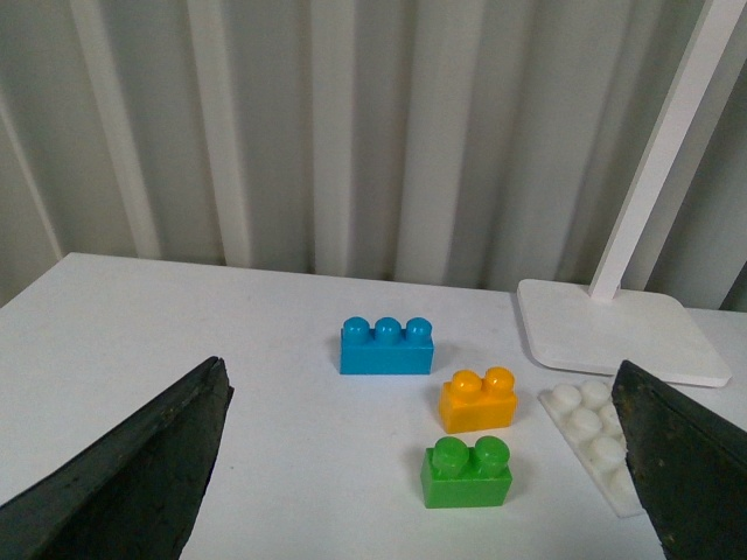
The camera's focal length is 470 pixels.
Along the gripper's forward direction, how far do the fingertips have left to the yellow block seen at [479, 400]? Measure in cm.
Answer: about 24 cm
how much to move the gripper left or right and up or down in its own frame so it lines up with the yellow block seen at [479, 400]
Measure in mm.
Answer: 87 mm to the right, then 235 mm down
